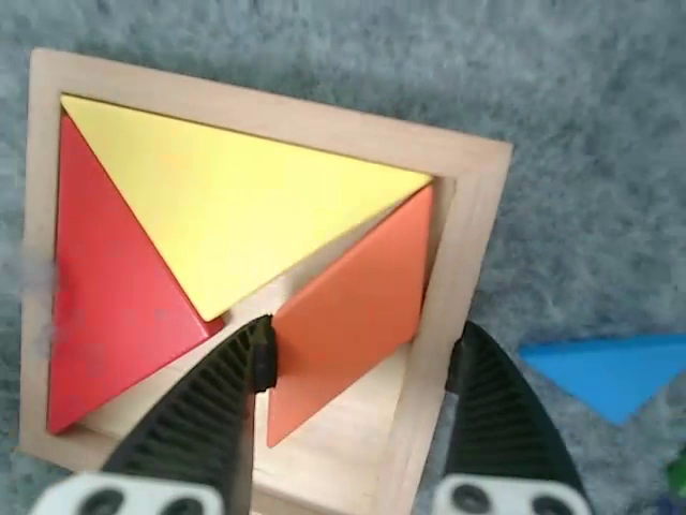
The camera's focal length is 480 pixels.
<question>I need the actual distance from the surface at <420, 349> to the blue triangle at <611, 370>, not the on-screen one.</question>
<answer>It comes to 2.2 inches.</answer>
<question>I need the actual distance from the red triangle at <101, 290> to the square wooden tray at <269, 117>, not the on-screen one.</question>
<answer>It comes to 2.7 inches.</answer>
<question>I need the actual distance from the surface at <209, 267> to the yellow triangle at <235, 204>, not the on-screen one.</question>
<answer>It comes to 0.7 inches.</answer>
